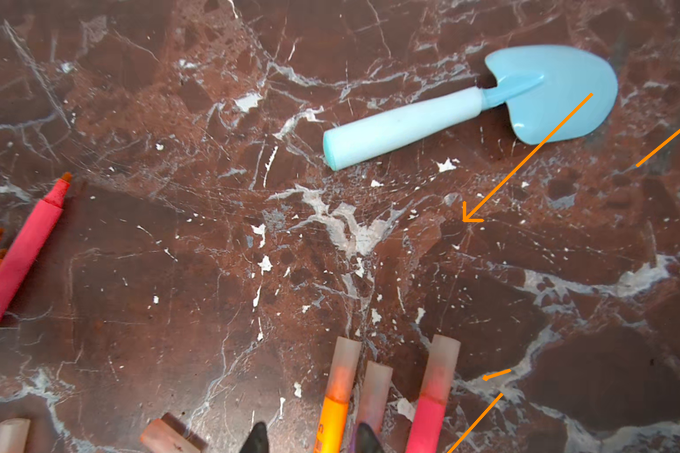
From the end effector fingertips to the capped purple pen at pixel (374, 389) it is 4 inches.
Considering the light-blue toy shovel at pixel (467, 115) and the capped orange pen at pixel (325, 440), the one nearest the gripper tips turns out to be the capped orange pen.
